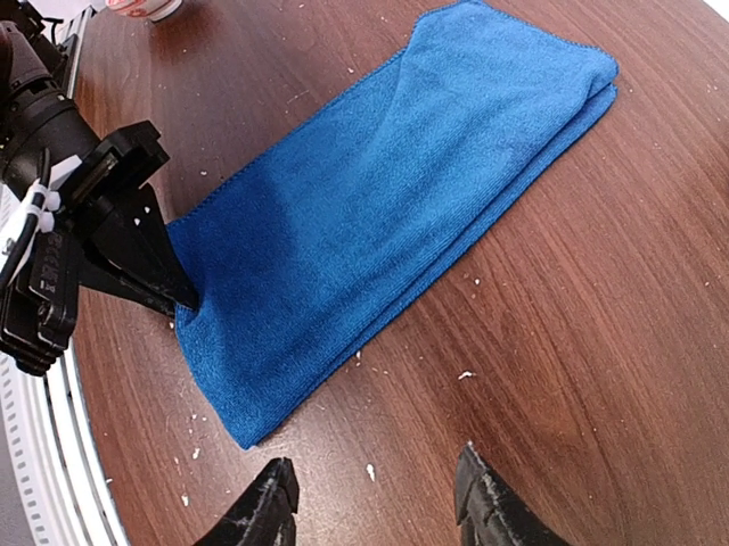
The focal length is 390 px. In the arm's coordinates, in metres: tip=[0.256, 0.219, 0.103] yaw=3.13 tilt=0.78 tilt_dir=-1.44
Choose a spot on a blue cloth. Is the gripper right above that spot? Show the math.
Blue cloth: pixel (322, 239)
Where the gripper would land: (403, 445)
Offset right in the image ≈ -0.039 m
Offset up in the image ≈ 0.111 m
Image right, in the arm's axes = (cos(yaw), sin(yaw)) = (cos(3.13), sin(3.13)) = (-1.000, 0.012)
Image up, in the arm's axes = (-sin(yaw), cos(yaw)) = (-0.012, -1.000)
Move = offset right * image right + offset up * image up = -0.039 * (-1.000, 0.012) + 0.111 * (-0.012, -1.000) = (0.038, -0.111) m
New position = tip + move = (0.256, 0.219) + (0.038, -0.111) = (0.294, 0.108) m
Length of the move = sqrt(0.038^2 + (-0.111)^2) = 0.117 m
Lined up (within 0.02 m)? 0.117 >= 0.02, so no
